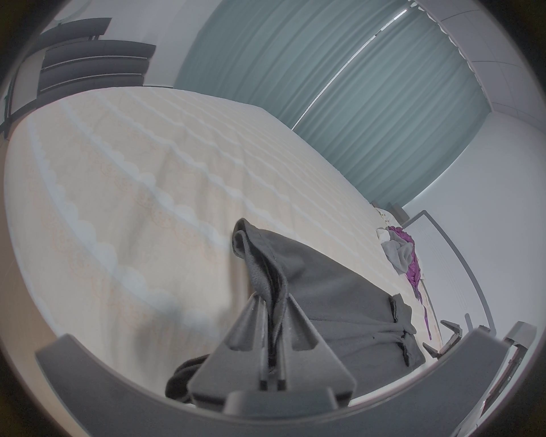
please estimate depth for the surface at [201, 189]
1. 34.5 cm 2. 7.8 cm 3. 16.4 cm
3. 16.4 cm
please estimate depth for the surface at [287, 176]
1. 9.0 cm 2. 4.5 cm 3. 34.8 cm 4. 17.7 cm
3. 34.8 cm
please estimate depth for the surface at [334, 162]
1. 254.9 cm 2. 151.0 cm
2. 151.0 cm
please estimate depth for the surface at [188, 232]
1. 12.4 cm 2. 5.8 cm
1. 12.4 cm
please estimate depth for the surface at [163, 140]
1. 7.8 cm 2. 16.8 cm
2. 16.8 cm
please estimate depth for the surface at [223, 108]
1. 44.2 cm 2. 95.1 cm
1. 44.2 cm
